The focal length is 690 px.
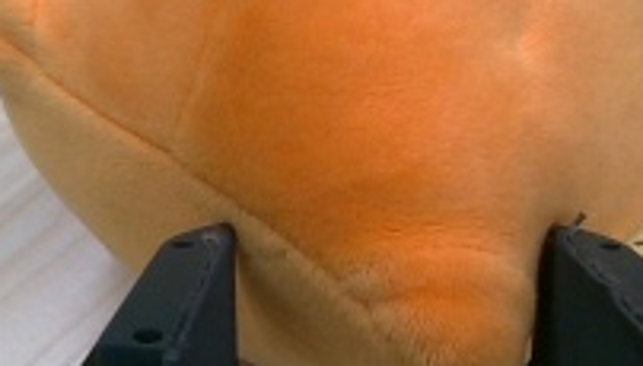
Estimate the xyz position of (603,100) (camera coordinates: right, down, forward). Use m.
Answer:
(0.040, -0.012, 0.100)

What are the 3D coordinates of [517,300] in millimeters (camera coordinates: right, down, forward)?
(25, 15, 88)

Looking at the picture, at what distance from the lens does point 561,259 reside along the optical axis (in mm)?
89

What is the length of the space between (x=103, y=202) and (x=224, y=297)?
0.133ft

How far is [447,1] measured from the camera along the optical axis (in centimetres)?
10.5

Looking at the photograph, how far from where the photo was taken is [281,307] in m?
0.100

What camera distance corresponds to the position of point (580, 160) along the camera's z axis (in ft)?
0.310

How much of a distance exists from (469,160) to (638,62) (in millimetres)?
43

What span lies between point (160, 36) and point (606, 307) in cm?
6.7

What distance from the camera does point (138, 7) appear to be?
9.7 centimetres

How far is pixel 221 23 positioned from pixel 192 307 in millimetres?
48

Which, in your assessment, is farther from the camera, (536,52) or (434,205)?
(536,52)

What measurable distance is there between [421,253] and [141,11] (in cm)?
5.0

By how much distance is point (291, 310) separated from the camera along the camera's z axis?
0.323 feet

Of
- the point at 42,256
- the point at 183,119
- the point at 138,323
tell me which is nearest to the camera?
the point at 138,323

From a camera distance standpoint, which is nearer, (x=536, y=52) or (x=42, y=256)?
(x=536, y=52)

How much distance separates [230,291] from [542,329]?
44mm

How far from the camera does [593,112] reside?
0.095 m

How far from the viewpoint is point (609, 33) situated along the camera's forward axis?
0.115m

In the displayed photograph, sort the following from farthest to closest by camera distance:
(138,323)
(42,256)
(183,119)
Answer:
(42,256), (183,119), (138,323)

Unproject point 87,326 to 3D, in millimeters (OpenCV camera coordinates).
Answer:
(-55, 34, 162)

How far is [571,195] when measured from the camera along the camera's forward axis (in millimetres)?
95
